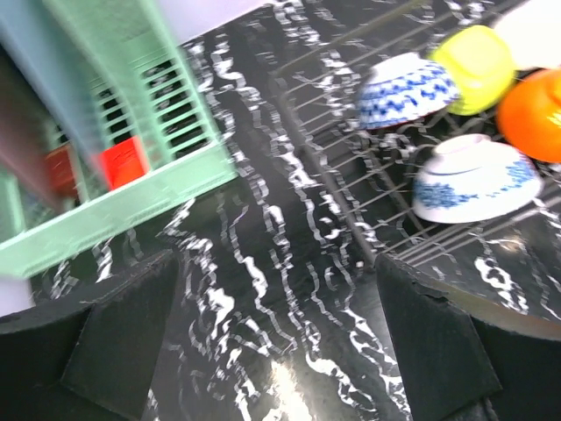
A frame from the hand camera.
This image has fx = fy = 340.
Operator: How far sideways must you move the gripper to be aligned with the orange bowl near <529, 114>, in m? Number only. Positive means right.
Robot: 0.275
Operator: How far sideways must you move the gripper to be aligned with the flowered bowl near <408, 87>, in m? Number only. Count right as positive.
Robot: 0.131
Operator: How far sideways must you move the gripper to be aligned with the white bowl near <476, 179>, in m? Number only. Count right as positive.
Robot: 0.178
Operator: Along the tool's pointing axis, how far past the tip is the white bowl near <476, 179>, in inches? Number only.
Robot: 5.6
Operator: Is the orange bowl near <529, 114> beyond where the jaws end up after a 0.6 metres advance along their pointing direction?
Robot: no
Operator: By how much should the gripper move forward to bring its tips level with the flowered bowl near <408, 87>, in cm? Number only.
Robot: 24.6
